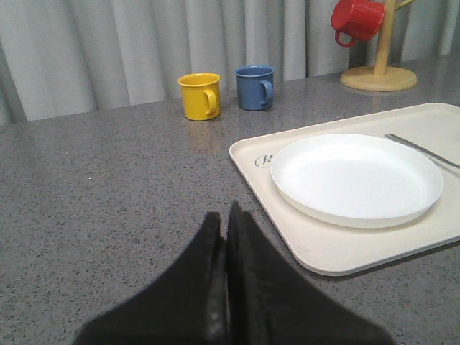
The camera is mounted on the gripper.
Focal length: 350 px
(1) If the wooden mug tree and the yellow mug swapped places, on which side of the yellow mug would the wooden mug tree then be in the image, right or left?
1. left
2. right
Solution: 1. left
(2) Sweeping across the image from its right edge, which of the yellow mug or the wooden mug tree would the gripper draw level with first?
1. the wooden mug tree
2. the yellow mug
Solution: 1. the wooden mug tree
